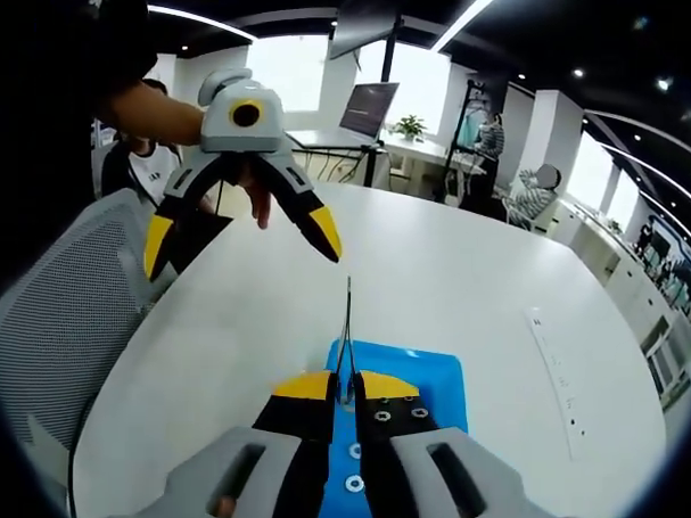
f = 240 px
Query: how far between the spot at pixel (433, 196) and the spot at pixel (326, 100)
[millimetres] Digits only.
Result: 2641
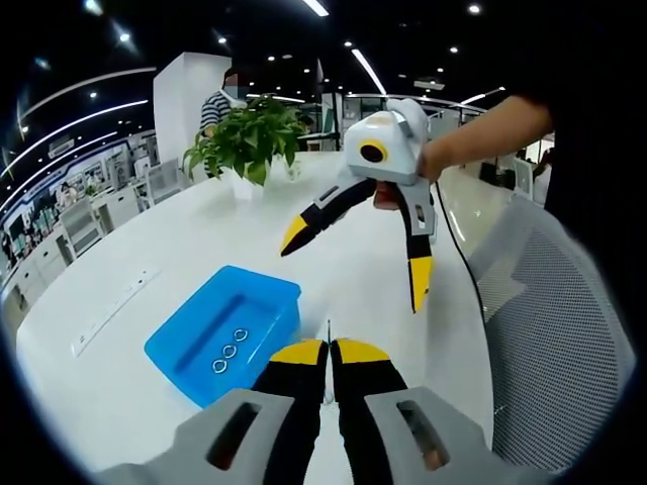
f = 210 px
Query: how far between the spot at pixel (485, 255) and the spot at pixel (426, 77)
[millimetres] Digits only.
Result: 5791
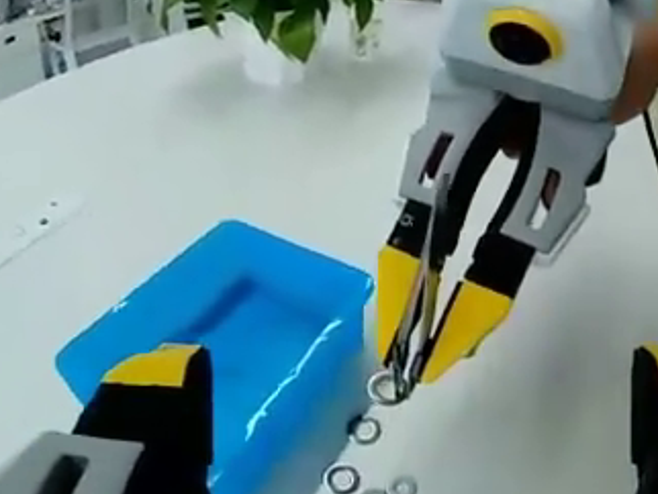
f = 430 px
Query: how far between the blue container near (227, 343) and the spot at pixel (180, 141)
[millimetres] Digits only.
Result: 338
